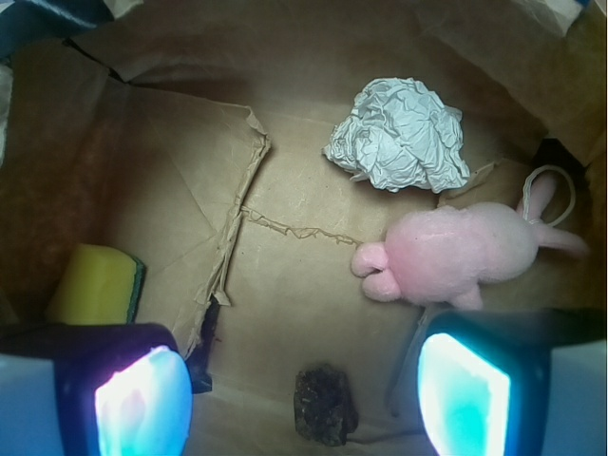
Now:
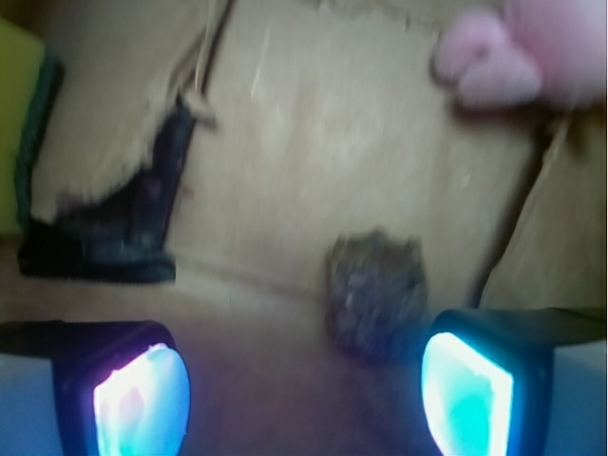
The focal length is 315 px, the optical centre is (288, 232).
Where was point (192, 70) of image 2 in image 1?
[218, 279]
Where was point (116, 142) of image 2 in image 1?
[178, 317]
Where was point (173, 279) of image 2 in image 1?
[211, 390]
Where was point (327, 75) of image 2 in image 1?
[292, 274]
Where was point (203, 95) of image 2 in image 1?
[225, 290]
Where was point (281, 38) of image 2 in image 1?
[266, 254]
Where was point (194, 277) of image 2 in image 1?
[222, 389]
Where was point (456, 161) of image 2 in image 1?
[371, 319]
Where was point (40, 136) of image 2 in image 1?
[134, 311]
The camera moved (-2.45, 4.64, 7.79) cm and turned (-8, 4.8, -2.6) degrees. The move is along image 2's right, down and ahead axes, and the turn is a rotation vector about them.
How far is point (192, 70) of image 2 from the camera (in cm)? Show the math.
In image 1: (218, 279)
Lens distortion: small
With the camera's turn undone = (218, 279) rotated by (8, -4.8, 2.6) degrees = (189, 231)
Shift in y = 231 - 70 = 161 px
Pixels from centre = 231 - 232 = -1 px
Depth = (focal length × move down - pixels from centre × move ahead) / shift = (315 × 4.64 - (-1) × 7.79) / 161 = (1461.6 - (-7.79)) / 161 = 1469.39 / 161 = 9.1 cm
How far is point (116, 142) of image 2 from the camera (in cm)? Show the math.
In image 1: (178, 317)
Lens distortion: small
With the camera's turn undone = (178, 317) rotated by (8, -4.8, 2.6) degrees = (148, 268)
Shift in y = 268 - 142 = 126 px
Pixels from centre = 268 - 232 = 36 px
Depth = (focal length × move down - pixels from centre × move ahead) / shift = (315 × 4.64 - 36 × 7.79) / 126 = (1461.6 - 280.44) / 126 = 1181.16 / 126 = 9.4 cm
